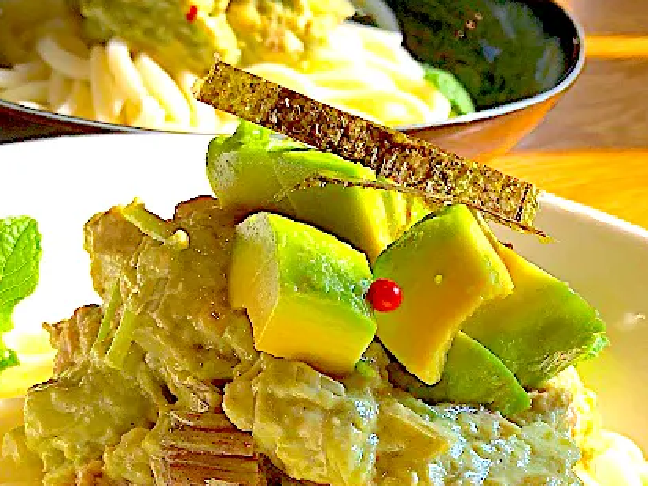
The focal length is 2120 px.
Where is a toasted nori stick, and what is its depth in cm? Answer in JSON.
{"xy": [371, 148], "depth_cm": 36.1}
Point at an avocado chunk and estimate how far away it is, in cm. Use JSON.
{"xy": [290, 195], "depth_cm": 36.4}
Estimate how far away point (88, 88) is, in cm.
60.3
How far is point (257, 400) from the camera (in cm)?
35.1
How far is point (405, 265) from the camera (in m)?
0.36
